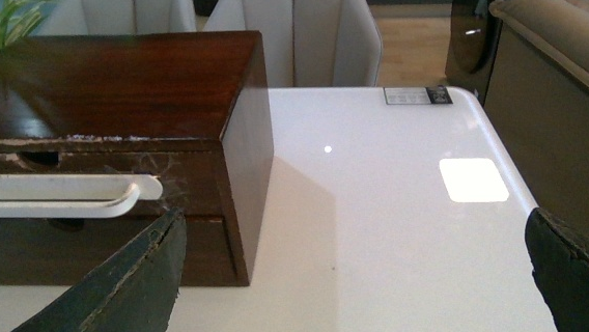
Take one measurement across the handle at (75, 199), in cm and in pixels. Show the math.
Real size ≈ 4.0 cm
Opposite edges: (75, 174), (75, 218)
Size in pixels = 218 - 174 = 44 px
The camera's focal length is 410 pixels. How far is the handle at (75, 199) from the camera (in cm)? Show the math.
Distance from the camera = focal length * real size / size in pixels = 410 * 4.0 / 44 = 37.3 cm
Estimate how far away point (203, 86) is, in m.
0.44
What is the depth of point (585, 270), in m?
0.08
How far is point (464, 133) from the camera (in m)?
0.76
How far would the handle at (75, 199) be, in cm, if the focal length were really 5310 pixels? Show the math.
Distance from the camera = focal length * real size / size in pixels = 5310 * 4.0 / 44 = 482.7 cm
